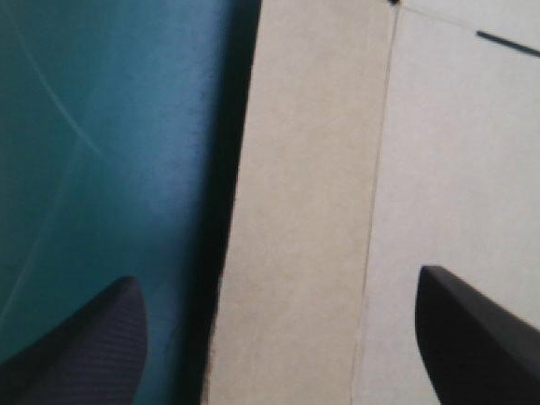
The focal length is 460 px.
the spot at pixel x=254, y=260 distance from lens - 8in
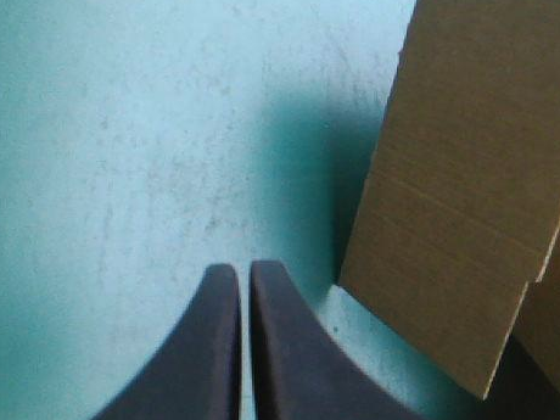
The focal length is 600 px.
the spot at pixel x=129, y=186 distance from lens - 12in
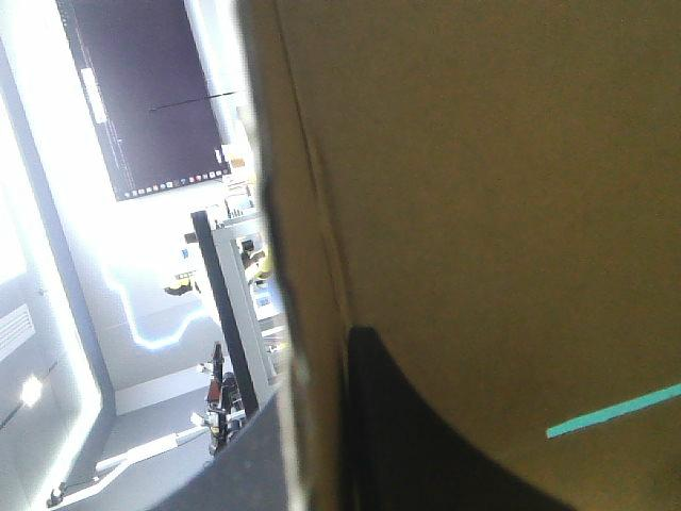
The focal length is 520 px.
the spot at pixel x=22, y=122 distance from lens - 210in
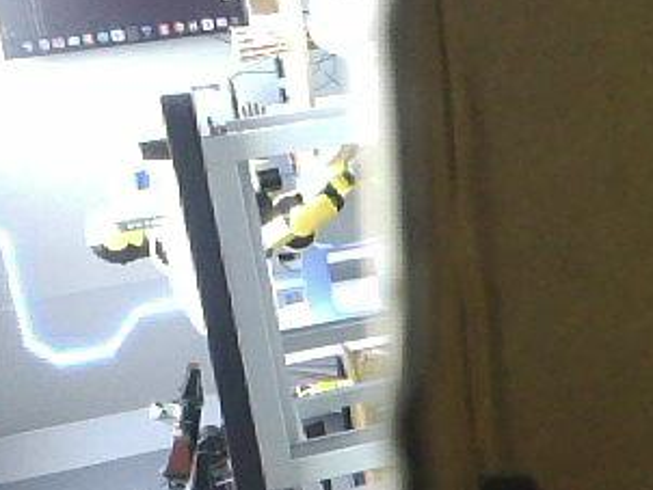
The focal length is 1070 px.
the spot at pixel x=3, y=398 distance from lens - 253in
